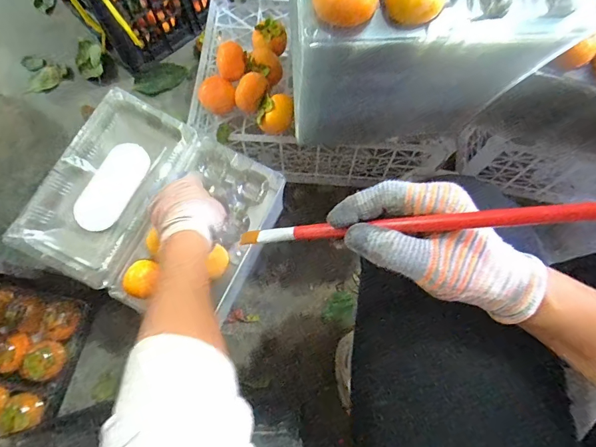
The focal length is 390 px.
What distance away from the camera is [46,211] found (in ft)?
1.812

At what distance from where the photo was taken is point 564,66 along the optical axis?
1.479 feet

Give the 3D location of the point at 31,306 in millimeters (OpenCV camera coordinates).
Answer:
(-456, 139, 692)

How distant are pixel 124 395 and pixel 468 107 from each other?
0.520 m

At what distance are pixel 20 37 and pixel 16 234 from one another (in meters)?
0.684

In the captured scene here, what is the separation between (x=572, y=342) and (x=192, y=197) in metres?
0.382

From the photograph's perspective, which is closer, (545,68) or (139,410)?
(139,410)

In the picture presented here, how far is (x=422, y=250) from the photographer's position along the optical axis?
0.254 m

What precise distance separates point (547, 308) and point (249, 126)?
0.532m

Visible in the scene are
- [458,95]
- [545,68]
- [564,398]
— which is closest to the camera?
[564,398]

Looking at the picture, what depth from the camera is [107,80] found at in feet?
2.923

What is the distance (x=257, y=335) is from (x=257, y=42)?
1.699ft

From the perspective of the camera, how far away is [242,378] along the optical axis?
70.8 cm

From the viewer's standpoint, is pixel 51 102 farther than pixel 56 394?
Yes

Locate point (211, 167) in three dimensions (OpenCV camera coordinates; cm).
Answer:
(-13.6, -9.0, 61.5)

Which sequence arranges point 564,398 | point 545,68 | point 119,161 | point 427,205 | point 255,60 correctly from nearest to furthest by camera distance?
point 427,205 < point 564,398 < point 545,68 < point 119,161 < point 255,60

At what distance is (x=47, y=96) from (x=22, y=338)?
52.0cm

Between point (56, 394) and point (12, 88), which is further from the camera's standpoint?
point (12, 88)

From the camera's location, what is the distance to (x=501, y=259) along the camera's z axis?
261 millimetres

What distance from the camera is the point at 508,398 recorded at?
44.2 centimetres

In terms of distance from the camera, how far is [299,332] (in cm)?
74.6

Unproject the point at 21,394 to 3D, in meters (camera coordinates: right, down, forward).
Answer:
(-0.442, 0.270, 0.659)

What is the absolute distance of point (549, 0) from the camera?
34.8cm
